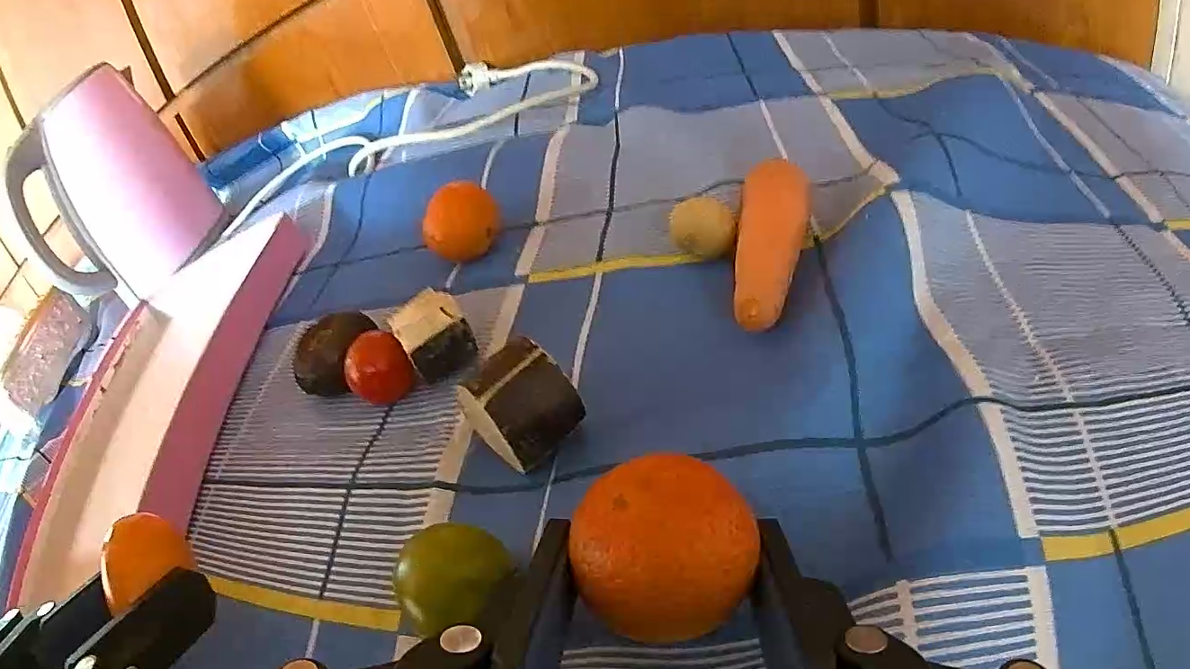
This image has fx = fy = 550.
Suppose the image is mirrored top-to-bottom; is the bigger orange at (665, 535) then positioned higher in it than the carrot at (774, 190)?
yes
Would pulling the bigger orange at (665, 535) toward the tomato at (380, 372) mean dragging it to the right in the image?
no
If the carrot at (774, 190) were moved to exactly where the bigger orange at (665, 535) is, would it look bigger in the photo?
yes
Which way would a fan aimed from the tomato at (380, 372) at the bigger orange at (665, 535) push the air, right or left as seen by the camera?
right
If the arm on the image's left takes whichever of the two is further left, which does it take, the carrot at (774, 190) or the green fruit at (450, 567)?
the green fruit
If someone accidentally deleted half the image and the part of the blue checked cloth at (1065, 401) vanished, which half went, right or left?
right
